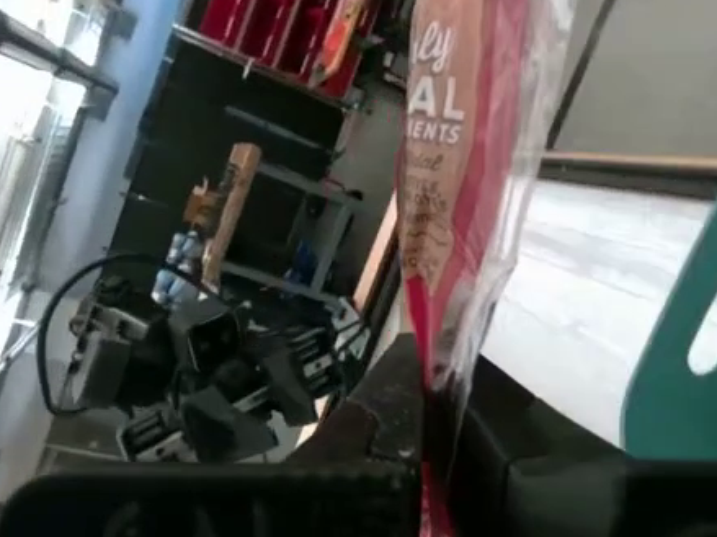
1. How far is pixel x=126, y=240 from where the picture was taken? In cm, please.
455.4 centimetres
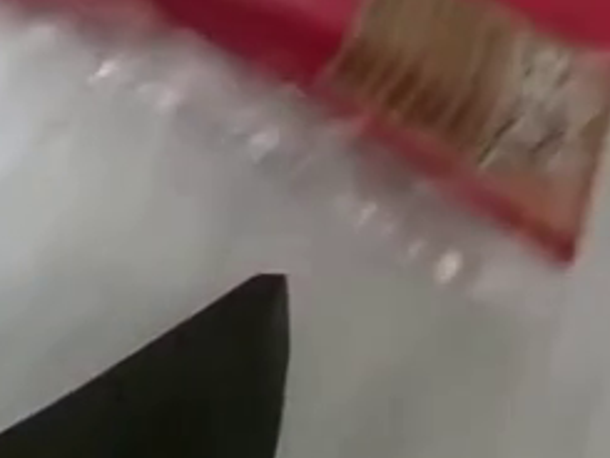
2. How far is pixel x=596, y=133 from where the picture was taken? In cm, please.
11.3 centimetres
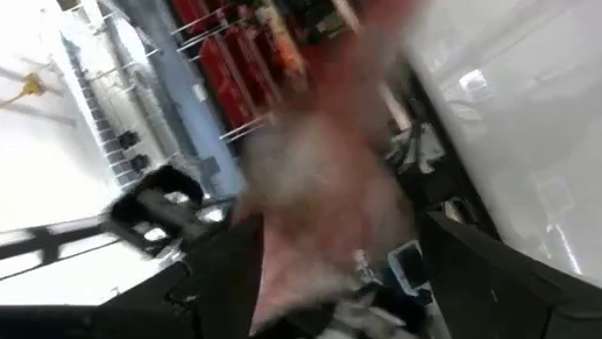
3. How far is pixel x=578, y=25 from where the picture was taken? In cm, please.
23.1 centimetres
